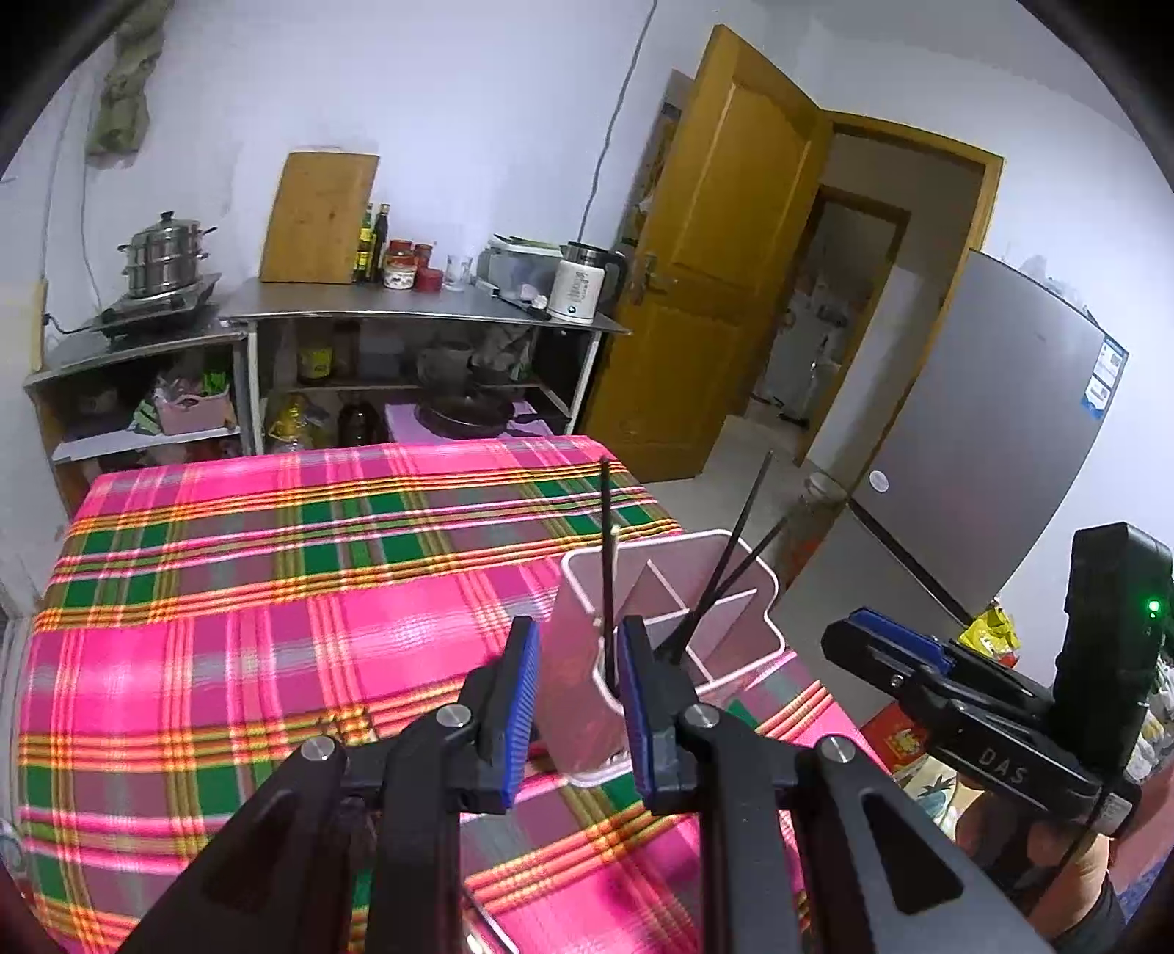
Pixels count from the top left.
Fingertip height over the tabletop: 206 mm
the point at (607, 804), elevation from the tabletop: 0 mm
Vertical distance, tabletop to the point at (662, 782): 239 mm
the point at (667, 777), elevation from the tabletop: 240 mm
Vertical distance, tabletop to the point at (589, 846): 0 mm
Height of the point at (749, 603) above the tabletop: 109 mm
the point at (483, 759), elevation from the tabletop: 227 mm
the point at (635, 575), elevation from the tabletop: 107 mm
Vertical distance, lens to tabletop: 308 mm
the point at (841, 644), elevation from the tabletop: 205 mm
